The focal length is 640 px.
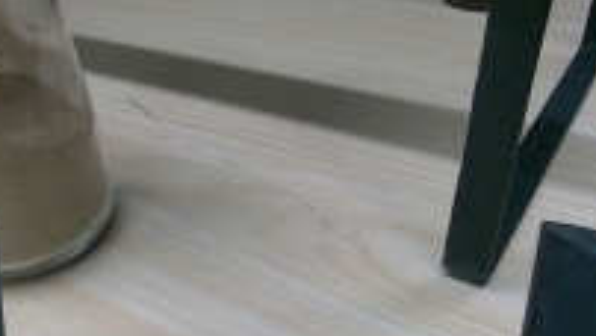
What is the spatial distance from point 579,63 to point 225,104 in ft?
0.759

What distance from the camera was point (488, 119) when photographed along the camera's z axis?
0.244 meters

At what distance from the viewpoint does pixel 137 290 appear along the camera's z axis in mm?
253

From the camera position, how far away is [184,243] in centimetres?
28.2

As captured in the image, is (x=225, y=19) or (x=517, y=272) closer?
(x=517, y=272)

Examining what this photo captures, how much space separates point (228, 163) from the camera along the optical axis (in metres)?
0.342

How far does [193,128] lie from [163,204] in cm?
8.2

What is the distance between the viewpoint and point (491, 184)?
0.252 meters

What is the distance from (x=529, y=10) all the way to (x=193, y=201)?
16.6 centimetres

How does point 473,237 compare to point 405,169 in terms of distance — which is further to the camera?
point 405,169

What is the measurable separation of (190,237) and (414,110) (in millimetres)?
175

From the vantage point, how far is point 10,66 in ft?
0.732

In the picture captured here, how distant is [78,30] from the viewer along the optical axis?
54.1 cm

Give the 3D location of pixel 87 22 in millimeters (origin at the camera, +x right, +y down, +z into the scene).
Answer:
(-189, -131, 562)

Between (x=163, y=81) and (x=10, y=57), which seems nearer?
(x=10, y=57)

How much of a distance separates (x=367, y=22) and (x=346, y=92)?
146 mm

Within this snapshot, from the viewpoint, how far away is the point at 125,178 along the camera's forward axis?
0.329 meters

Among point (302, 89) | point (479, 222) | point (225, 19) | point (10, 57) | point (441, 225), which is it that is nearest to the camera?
point (10, 57)

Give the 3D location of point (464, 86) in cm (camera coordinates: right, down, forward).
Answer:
(10.3, -5.1, 43.1)

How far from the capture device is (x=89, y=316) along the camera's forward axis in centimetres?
23.9

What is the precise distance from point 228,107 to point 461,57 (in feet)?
0.578

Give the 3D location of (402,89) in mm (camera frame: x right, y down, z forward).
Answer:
(64, -49, 425)

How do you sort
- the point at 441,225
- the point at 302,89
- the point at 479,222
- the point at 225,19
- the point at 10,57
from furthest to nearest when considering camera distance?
the point at 225,19 > the point at 302,89 > the point at 441,225 > the point at 479,222 > the point at 10,57
